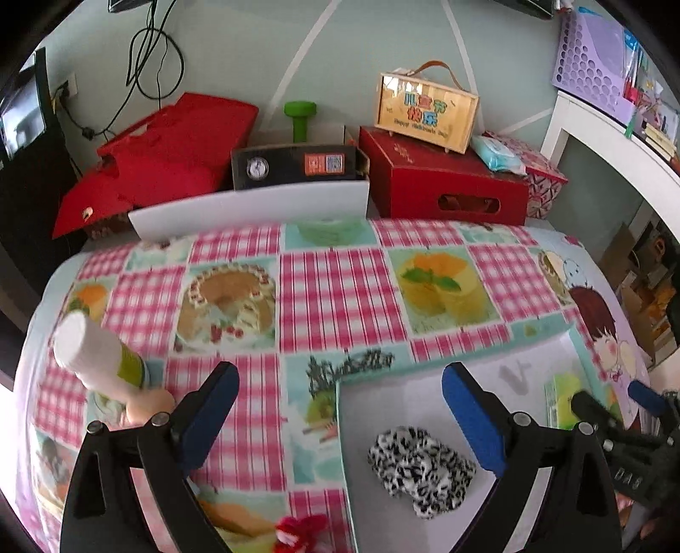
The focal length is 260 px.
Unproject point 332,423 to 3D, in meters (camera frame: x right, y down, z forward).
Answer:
(-0.005, 0.107, 0.193)

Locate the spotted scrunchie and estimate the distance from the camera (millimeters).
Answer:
(418, 466), 137 millimeters

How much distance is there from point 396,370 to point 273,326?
124 millimetres

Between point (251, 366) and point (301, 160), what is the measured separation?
27.5cm

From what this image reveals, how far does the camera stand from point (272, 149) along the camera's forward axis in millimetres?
311

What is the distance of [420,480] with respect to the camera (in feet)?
0.431

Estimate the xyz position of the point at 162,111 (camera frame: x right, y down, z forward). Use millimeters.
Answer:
(-359, -369, 342)

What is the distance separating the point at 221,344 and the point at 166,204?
262mm

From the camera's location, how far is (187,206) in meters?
0.335

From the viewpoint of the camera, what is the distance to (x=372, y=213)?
1.491 ft

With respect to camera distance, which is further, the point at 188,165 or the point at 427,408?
the point at 188,165

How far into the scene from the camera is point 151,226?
1.137ft

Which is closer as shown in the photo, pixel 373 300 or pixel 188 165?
pixel 373 300

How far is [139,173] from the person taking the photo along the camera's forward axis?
284 millimetres

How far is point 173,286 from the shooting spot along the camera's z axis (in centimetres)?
27.0

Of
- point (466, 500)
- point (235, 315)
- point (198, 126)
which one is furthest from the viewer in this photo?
point (198, 126)

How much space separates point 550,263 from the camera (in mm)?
318

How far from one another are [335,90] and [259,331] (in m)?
0.553
